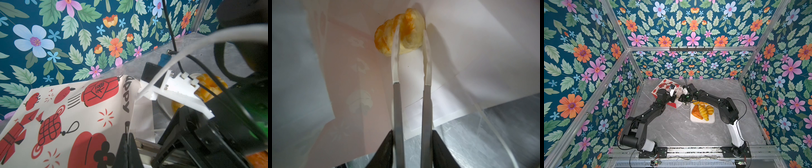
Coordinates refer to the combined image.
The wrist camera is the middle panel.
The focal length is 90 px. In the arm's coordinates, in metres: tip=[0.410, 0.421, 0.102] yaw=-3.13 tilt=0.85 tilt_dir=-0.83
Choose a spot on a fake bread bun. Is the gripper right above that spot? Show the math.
Fake bread bun: pixel (383, 38)
Where the gripper would land: (411, 134)
Offset right in the picture ≈ -0.072 m
Offset up in the picture ≈ 0.130 m
Picture right, in the arm's axes = (cos(yaw), sin(yaw)) = (cos(-3.13), sin(-3.13)) = (-1.000, -0.012)
Picture up, in the arm's axes = (-sin(yaw), cos(yaw)) = (0.012, -1.000)
Move = offset right * picture right + offset up * picture up = -0.072 * (-1.000, -0.012) + 0.130 * (0.012, -1.000) = (0.074, -0.129) m
New position = tip + move = (0.410, 0.421) + (0.074, -0.129) = (0.484, 0.292) m
Length of the move = sqrt(0.074^2 + (-0.129)^2) = 0.149 m
Lined up (within 0.02 m)? 0.149 >= 0.02, so no
